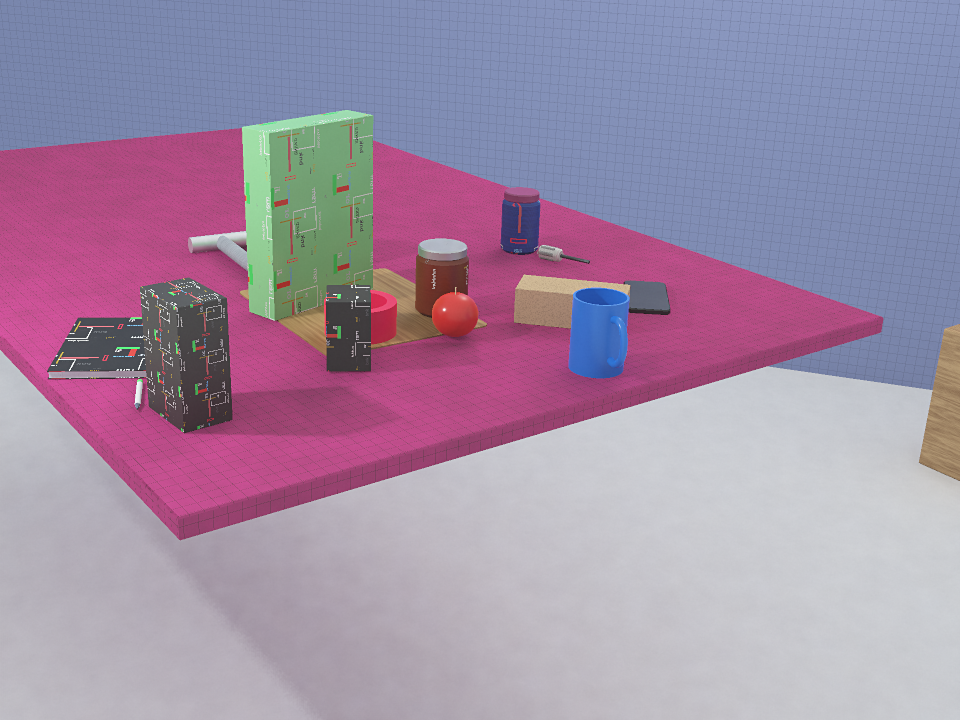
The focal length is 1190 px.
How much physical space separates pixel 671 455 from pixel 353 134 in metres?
1.863

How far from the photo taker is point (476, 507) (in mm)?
3060

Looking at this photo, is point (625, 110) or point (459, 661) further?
point (625, 110)

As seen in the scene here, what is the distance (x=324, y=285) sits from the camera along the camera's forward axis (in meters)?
1.816

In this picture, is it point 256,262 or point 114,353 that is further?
point 256,262

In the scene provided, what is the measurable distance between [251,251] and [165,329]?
0.391 metres

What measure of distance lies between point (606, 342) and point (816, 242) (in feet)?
8.107

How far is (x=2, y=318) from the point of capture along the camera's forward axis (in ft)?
5.682

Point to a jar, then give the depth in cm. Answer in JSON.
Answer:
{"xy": [520, 220], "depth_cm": 209.0}

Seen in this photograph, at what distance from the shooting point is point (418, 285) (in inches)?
70.22

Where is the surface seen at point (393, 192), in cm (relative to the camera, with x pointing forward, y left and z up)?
(250.8, 18.2, 35.3)

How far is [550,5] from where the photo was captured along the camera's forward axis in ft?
12.617

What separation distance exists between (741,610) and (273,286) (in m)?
1.447

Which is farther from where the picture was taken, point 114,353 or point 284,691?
point 284,691

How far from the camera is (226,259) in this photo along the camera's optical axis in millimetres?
2034

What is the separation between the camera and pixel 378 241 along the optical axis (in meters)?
2.166

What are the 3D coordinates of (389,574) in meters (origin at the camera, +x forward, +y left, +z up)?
(2.751, 0.209, -0.496)

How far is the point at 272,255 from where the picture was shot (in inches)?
67.59
